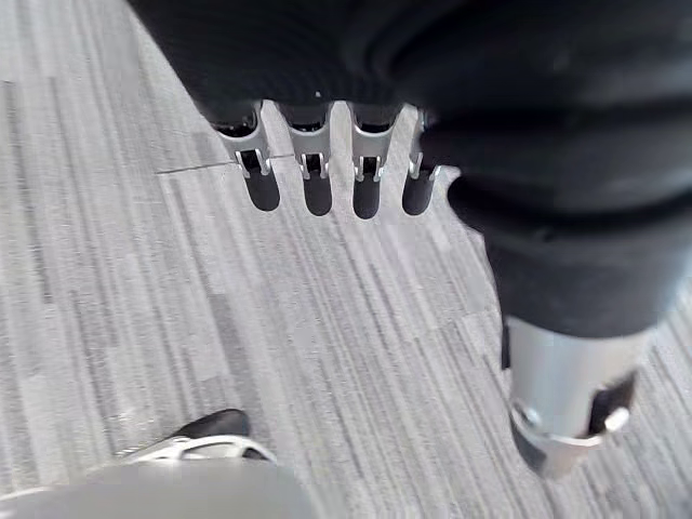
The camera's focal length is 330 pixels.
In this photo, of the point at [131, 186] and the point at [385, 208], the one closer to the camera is the point at [131, 186].
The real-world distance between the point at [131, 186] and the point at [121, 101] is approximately 18.8 centimeters.
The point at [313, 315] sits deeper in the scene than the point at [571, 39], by 57.7 centimeters.
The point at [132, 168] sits 60.0 centimeters from the camera.
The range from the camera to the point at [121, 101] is 63.3 centimeters.
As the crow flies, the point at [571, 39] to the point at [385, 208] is 72.1 centimeters.
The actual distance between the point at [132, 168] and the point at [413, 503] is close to 77.8 centimeters.
